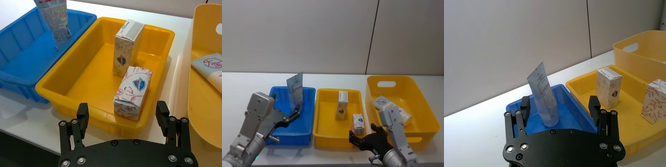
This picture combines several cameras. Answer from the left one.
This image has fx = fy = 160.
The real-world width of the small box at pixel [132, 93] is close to 3.4 centimetres.
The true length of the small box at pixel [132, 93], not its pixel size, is 6.9 centimetres.
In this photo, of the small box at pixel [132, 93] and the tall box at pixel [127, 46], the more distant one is the tall box.
